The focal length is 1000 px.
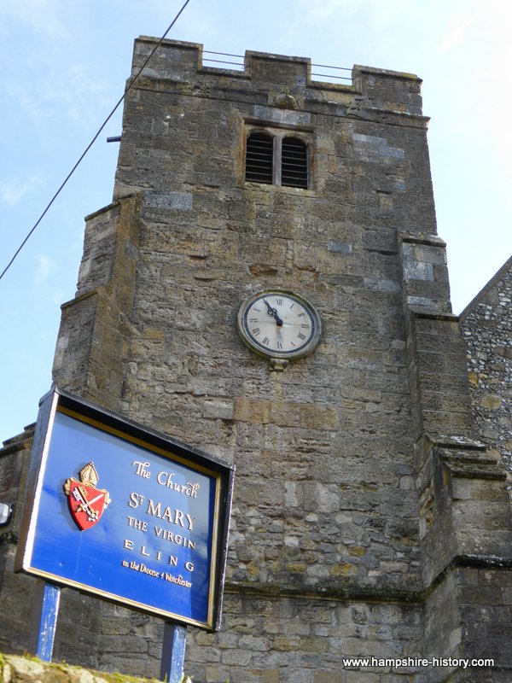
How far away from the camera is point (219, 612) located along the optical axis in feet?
20.5

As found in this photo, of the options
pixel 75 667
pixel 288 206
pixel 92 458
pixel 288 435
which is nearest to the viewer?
pixel 75 667

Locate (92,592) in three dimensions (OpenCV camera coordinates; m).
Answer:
(-0.93, 1.42, 5.69)

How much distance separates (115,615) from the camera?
30.6 feet

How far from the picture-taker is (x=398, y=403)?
36.7 feet

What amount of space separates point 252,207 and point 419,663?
19.2 ft

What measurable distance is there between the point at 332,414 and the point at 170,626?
5.18 metres

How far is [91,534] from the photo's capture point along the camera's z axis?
5.84m

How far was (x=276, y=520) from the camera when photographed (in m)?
10.2

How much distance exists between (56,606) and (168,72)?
31.8ft

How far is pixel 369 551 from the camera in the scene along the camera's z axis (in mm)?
10078

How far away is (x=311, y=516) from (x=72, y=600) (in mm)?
2654

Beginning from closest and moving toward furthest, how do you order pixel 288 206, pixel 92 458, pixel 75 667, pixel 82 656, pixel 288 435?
pixel 75 667, pixel 92 458, pixel 82 656, pixel 288 435, pixel 288 206

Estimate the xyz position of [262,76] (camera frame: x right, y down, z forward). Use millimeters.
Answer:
(89, -3697, 14016)

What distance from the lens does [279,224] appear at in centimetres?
1243

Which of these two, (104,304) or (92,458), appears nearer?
(92,458)

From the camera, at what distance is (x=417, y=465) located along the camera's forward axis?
1062 cm

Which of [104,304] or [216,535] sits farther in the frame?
[104,304]

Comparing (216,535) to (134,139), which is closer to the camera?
(216,535)

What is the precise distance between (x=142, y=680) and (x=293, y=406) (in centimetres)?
581

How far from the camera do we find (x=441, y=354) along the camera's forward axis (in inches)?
439

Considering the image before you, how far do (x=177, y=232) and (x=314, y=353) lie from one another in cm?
229

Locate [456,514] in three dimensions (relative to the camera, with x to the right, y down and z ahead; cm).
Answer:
(187, 160, 933)
